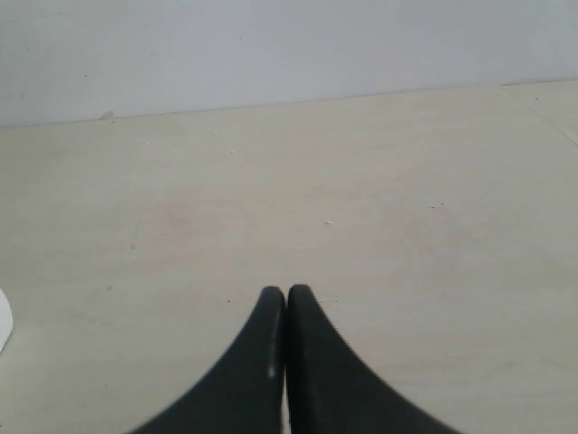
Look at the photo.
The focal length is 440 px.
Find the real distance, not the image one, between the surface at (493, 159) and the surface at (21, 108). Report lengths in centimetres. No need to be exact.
66cm
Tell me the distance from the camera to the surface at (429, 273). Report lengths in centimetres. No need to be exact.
37cm
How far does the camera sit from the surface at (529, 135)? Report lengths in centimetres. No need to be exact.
57cm
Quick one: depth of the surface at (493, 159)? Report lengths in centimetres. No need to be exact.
52cm
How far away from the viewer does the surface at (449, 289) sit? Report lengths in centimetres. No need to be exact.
36cm
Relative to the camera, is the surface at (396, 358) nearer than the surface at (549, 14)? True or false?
true
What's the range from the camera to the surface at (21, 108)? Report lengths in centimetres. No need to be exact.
68cm
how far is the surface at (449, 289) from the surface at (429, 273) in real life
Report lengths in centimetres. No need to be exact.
2cm
